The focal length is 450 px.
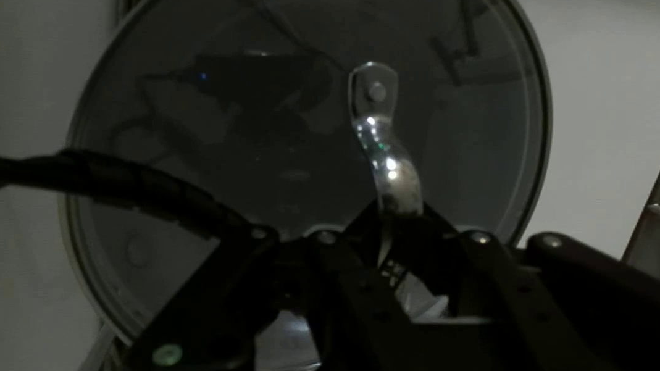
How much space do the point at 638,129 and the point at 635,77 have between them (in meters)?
0.04

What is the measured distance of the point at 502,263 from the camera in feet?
0.35

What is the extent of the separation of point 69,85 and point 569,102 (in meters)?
0.32

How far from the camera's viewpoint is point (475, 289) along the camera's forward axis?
110mm

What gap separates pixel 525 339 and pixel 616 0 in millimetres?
301

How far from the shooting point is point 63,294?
10.99 inches

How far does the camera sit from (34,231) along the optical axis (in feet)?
0.86

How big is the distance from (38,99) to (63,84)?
0.050ft

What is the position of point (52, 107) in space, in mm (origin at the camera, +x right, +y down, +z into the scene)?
(-152, -43, 241)

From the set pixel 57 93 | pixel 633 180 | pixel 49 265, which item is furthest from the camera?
pixel 633 180

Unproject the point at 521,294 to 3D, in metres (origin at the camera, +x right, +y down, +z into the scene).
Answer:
(0.039, 0.022, 0.095)

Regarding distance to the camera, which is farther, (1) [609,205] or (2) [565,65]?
(1) [609,205]

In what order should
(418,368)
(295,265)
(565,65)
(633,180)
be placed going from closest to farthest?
(418,368)
(295,265)
(565,65)
(633,180)

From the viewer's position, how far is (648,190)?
1.200 feet

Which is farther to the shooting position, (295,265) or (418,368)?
(295,265)

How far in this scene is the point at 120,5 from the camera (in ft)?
0.75

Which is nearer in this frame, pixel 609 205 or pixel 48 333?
pixel 48 333

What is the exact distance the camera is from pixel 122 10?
0.23 metres

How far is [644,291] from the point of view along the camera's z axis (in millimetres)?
106

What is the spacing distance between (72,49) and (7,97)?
44 mm

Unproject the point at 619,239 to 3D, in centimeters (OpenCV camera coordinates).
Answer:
(23.3, 4.3, 37.7)

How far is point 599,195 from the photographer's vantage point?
1.166 ft

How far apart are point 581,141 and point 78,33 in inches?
13.12
